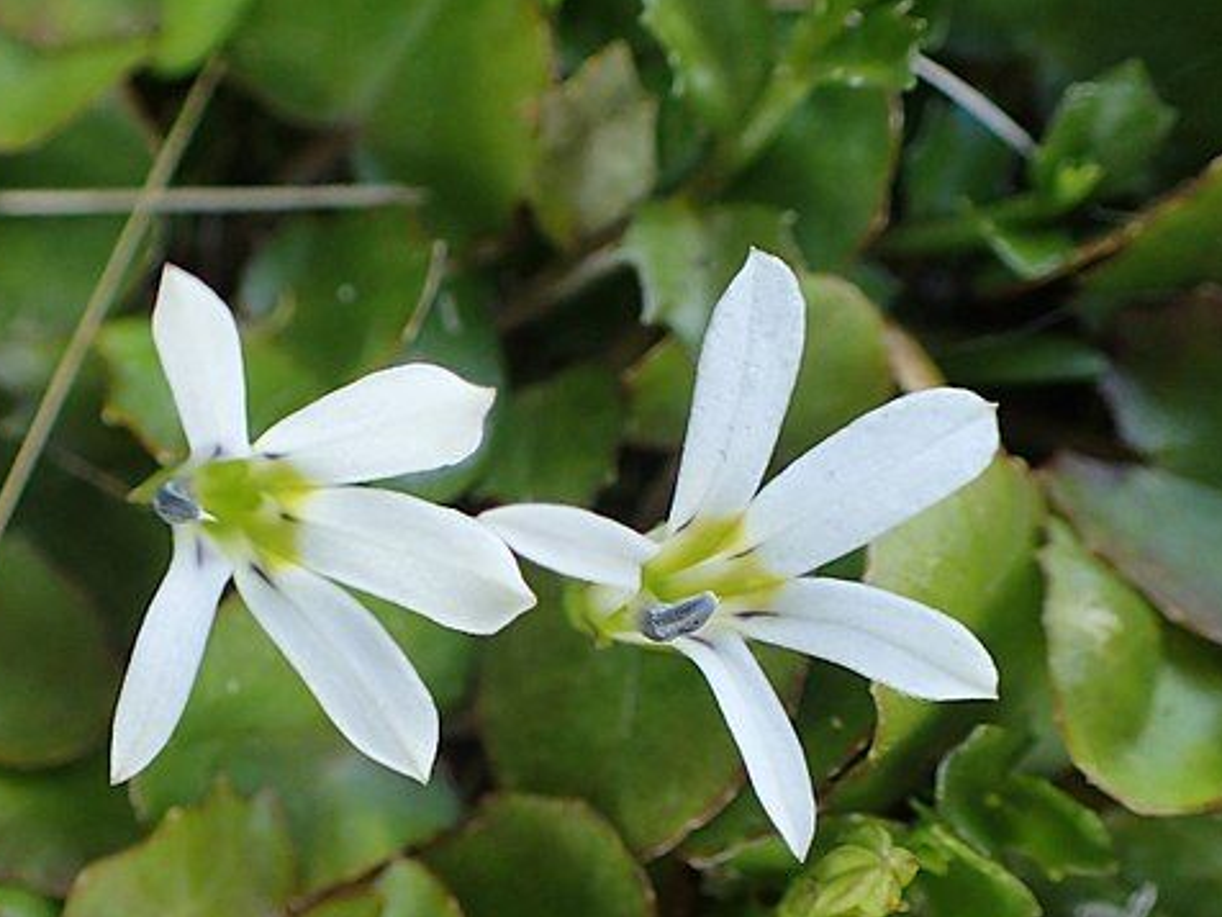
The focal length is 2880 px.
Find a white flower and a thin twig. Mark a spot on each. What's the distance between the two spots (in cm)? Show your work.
White flower: at (776, 538), depth ≈ 8.5 cm
Thin twig: at (186, 201), depth ≈ 10.7 cm
Offset across the image ≈ 2.3 cm
Depth offset = 10.7 - 8.5 = 2.2 cm
Total distance = √(offset across the image² + depth offset²) = √(2.3² + 2.2²) = 3.2 cm
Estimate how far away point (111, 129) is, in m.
0.108
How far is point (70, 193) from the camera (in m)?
0.108
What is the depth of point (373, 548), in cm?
8.3
